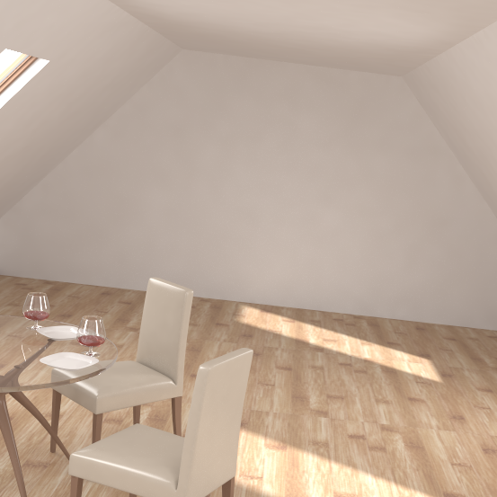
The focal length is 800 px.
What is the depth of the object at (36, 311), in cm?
413.7
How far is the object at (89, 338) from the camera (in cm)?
380.8
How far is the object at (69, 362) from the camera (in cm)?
364.2
